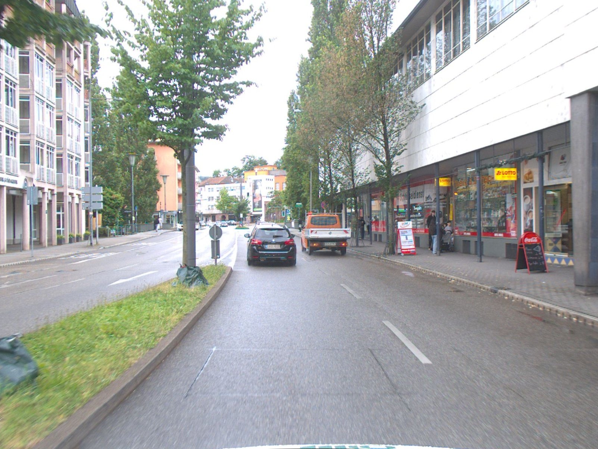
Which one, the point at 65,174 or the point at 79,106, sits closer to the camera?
the point at 65,174

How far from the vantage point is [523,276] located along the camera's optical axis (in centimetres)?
1575

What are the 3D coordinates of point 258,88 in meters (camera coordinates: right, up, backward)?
(-0.88, 2.80, -13.03)

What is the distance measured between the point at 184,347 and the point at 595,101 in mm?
9192

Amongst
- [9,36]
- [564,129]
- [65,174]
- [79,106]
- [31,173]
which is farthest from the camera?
[79,106]

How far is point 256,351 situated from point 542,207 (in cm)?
1190

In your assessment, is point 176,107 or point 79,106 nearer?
point 176,107

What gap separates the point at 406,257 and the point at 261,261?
6384 mm

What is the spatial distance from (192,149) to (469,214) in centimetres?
1636

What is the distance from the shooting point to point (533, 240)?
16.6 meters

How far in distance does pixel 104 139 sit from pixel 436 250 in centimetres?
5736

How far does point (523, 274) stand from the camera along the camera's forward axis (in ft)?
53.1

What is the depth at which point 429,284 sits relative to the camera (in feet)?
51.4

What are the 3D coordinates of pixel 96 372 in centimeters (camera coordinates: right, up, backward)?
(-185, -128, -558)

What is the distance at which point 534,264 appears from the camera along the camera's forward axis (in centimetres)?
1636

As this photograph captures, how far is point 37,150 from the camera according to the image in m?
40.1

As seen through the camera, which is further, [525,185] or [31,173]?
[31,173]

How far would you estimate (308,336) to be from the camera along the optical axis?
8.32 meters

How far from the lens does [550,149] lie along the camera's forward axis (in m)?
19.4

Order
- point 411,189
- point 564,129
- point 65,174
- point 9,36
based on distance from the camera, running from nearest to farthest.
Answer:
point 9,36 < point 564,129 < point 411,189 < point 65,174

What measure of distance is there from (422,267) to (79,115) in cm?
3907

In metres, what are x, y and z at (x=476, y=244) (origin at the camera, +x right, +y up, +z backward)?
(7.56, -0.82, -25.48)

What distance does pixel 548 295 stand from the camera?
12083 mm
